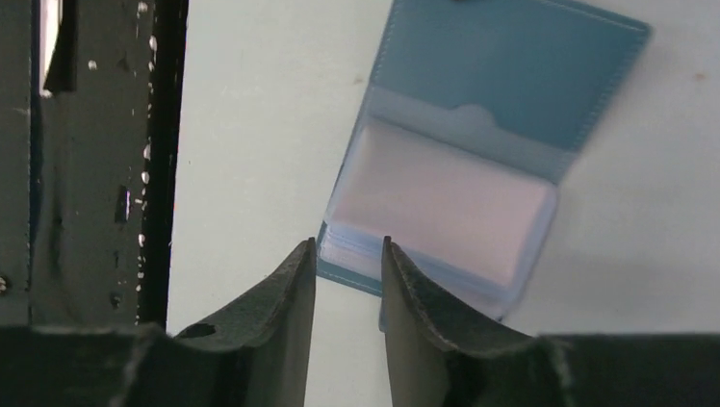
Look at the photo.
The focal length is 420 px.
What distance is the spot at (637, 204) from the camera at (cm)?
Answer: 20.7 centimetres
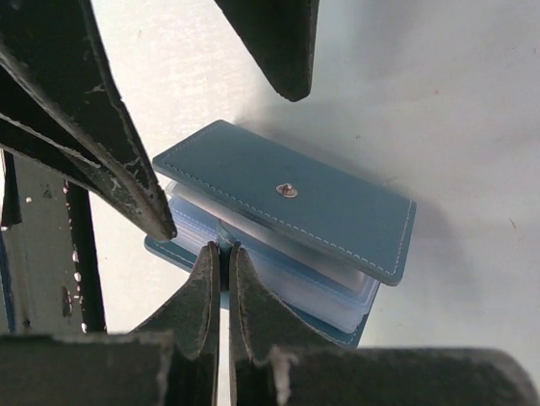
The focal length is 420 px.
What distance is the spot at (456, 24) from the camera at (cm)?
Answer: 20.2 centimetres
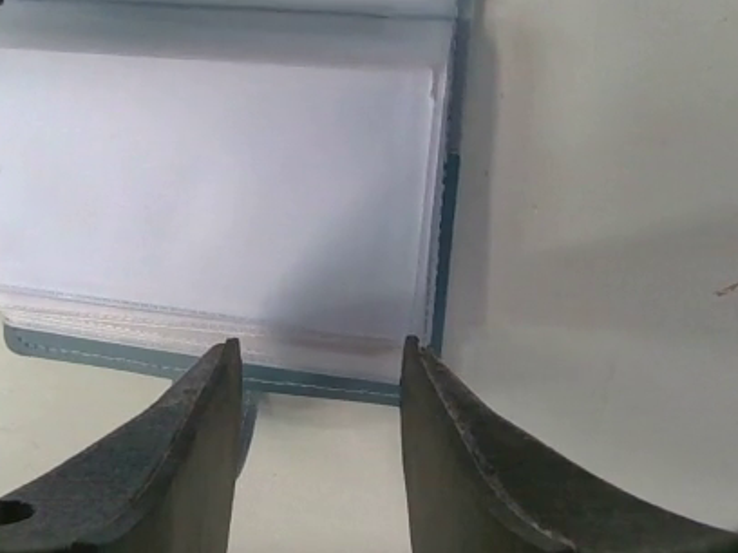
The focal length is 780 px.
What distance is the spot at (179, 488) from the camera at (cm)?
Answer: 8.4 centimetres
